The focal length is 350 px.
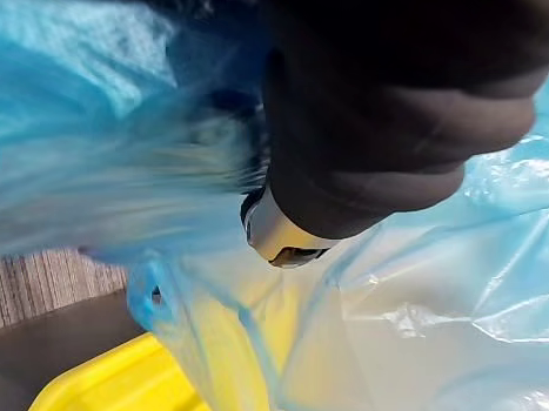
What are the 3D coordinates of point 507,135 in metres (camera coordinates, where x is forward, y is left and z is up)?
(0.063, -0.044, 0.013)

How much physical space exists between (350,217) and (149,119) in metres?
0.058

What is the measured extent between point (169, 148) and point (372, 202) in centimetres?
5.8

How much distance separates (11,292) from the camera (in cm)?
56.8

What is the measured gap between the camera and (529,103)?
6.0 cm

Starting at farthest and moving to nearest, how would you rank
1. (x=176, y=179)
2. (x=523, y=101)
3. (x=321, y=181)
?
(x=176, y=179) > (x=321, y=181) > (x=523, y=101)

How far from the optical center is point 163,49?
84 mm

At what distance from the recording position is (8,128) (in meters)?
0.096

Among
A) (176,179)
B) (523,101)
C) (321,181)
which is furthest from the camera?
(176,179)

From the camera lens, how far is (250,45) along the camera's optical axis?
8.3 centimetres

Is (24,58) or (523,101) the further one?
(24,58)

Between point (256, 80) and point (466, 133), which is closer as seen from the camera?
point (466, 133)

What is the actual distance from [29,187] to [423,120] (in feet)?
0.366

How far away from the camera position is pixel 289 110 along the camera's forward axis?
0.070 meters

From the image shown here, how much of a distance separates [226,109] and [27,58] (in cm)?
4.3

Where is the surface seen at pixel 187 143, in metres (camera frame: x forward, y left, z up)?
(0.102, 0.024, 0.017)

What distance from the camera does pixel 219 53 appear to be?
0.278ft

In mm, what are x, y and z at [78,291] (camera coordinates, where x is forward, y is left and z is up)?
(632, 320, -142)

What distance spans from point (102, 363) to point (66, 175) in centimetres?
19.7

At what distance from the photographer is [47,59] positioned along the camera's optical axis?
0.083 m

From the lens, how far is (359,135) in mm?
65

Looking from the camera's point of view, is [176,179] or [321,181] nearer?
[321,181]
